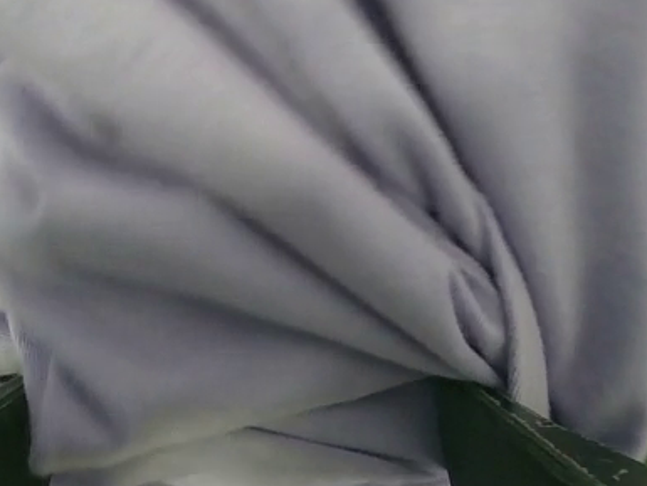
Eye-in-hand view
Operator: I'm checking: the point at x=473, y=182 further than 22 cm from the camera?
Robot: No.
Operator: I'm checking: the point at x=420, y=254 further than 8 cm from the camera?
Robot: Yes.
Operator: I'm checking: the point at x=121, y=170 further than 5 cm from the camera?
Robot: Yes.
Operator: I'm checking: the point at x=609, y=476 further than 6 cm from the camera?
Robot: Yes.
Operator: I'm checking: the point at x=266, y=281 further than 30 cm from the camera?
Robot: No.
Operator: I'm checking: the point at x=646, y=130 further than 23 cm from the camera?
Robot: No.
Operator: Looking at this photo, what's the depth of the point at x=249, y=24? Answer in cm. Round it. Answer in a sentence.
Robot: The point at x=249, y=24 is at a depth of 12 cm.
